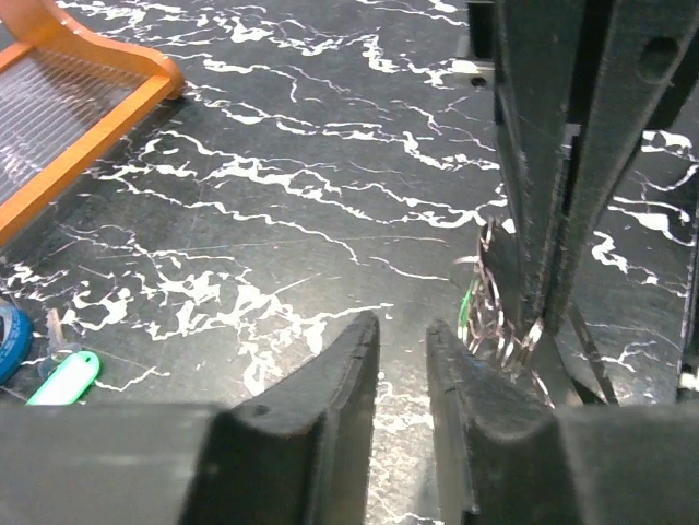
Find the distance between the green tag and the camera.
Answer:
Looks like 0.261 m.
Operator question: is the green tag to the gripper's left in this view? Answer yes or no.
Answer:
yes
